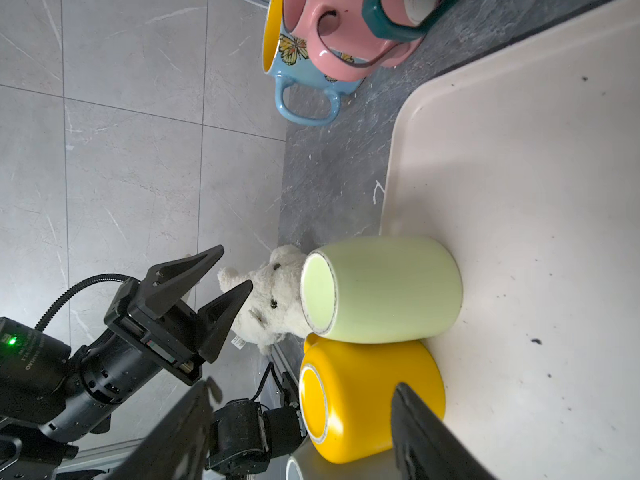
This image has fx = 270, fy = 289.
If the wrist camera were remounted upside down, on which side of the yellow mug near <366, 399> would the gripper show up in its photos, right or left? Right
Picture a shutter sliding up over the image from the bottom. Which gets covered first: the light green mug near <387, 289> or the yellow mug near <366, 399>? The yellow mug
